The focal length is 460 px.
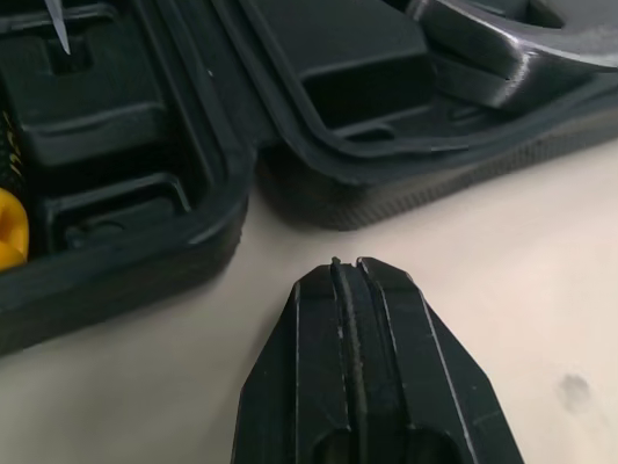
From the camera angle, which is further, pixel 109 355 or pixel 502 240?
pixel 502 240

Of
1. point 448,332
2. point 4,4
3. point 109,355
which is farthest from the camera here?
point 4,4

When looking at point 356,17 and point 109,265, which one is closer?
point 109,265

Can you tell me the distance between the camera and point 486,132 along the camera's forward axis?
9.1 centimetres

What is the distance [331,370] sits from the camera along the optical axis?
62mm

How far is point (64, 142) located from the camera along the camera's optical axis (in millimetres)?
92

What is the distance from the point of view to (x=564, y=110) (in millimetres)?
99

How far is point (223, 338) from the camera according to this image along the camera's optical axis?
0.09 meters

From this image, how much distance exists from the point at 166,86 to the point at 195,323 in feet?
0.16

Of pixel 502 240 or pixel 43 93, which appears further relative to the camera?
pixel 502 240

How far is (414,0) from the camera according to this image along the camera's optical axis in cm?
11.6

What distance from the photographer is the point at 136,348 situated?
0.09 m

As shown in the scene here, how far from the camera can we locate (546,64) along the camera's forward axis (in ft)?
0.36

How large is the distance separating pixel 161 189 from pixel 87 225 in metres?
0.02

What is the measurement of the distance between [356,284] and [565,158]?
88 millimetres

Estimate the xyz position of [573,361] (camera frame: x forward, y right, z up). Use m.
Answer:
(0.104, 0.062, -0.030)

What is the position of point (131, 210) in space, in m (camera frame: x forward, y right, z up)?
(0.100, -0.039, 0.005)

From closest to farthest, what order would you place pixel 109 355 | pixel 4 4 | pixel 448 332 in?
pixel 448 332 < pixel 109 355 < pixel 4 4

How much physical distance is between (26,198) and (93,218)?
1.3 centimetres

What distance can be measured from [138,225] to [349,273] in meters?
0.05

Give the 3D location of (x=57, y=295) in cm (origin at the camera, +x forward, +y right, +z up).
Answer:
(6.9, -3.8, -0.9)

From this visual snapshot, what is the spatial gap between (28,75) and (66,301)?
5.4 centimetres

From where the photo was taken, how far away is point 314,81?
100 millimetres
